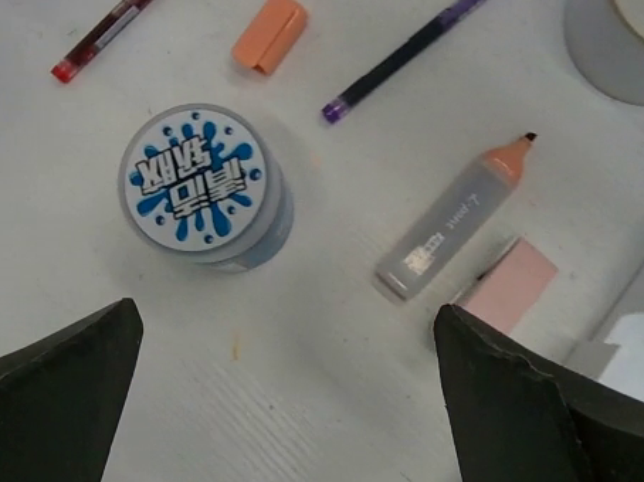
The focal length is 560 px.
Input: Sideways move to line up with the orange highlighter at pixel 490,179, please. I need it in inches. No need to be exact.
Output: 4 inches to the right.
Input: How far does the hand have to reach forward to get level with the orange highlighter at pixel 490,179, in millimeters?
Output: 117 millimeters.
